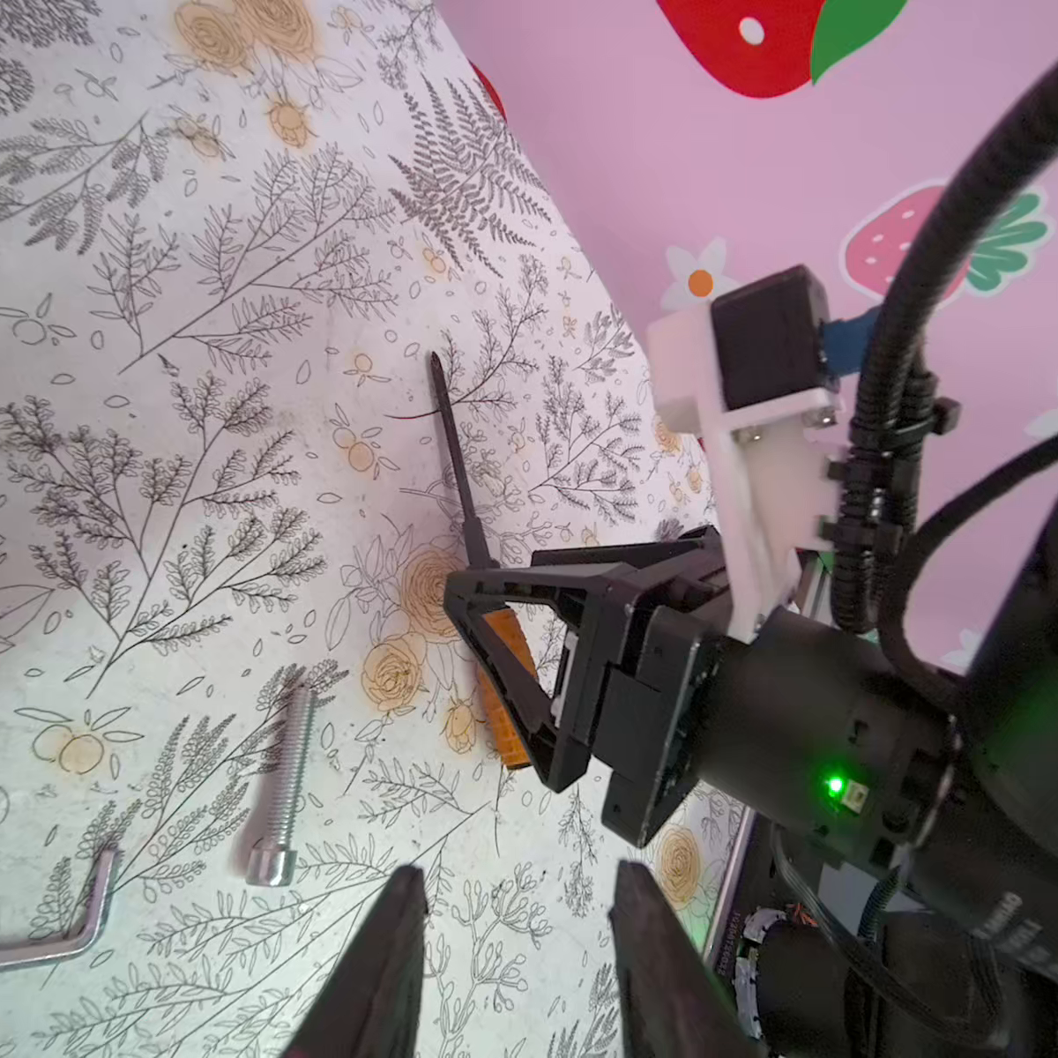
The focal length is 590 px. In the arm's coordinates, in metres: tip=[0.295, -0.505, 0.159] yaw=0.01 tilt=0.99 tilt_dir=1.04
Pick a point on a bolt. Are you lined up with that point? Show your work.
Bolt: pixel (276, 857)
Where the gripper would land, going straight down: (259, 839)
Gap right in the picture ≈ 0.004 m
Gap up in the picture ≈ -0.005 m
Picture right, in the arm's axes = (cos(yaw), sin(yaw)) = (cos(0.01), sin(0.01)) = (1.000, 0.010)
Picture up, in the arm's axes = (-sin(yaw), cos(yaw)) = (-0.010, 1.000)
Move = gap right × picture right + gap up × picture up = 0.004 × (1.000, 0.010) + (-0.005) × (-0.010, 1.000) = (0.004, -0.005) m
New position = tip + move = (0.295, -0.505) + (0.004, -0.005) = (0.299, -0.510) m
Distance to move = √(0.004² + (-0.005)²) = 0.006 m
Lined up (within 0.02 m)? 0.006 < 0.02, so yes
